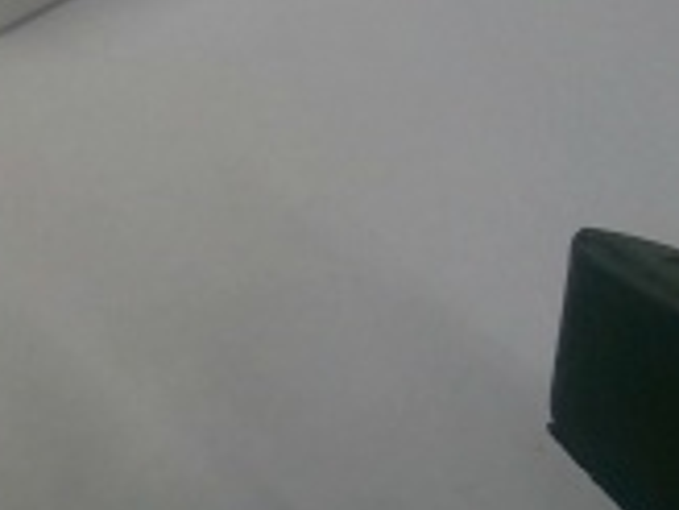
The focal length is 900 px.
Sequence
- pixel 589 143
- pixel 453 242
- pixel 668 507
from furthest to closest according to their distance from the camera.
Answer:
pixel 589 143 → pixel 453 242 → pixel 668 507

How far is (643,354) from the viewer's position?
0.297 feet

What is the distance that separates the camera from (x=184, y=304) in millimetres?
159

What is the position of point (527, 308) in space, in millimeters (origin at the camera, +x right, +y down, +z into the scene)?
(32, 9, 170)

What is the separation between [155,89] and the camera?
0.191 metres

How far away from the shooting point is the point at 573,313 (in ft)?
0.326

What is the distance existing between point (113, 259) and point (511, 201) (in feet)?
0.257

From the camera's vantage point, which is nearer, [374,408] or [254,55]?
[374,408]

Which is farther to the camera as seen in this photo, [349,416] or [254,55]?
[254,55]

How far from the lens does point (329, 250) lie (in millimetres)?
171

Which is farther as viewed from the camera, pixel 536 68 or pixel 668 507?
pixel 536 68

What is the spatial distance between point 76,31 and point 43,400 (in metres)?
0.095

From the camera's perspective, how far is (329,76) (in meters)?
0.201

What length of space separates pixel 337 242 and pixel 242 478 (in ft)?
0.167

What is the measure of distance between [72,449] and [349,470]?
1.73 inches

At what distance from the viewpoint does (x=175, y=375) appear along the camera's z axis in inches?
5.93

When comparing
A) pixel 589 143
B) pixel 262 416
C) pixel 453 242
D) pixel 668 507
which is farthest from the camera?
pixel 589 143

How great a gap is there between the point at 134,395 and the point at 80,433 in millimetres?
11

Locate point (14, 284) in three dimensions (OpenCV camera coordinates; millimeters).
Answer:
(-59, 5, 156)

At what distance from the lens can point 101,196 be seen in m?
0.171

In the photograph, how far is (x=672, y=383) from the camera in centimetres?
8.7

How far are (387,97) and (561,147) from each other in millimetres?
36

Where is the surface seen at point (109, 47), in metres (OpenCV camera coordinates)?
(-0.052, -0.047, 0.197)
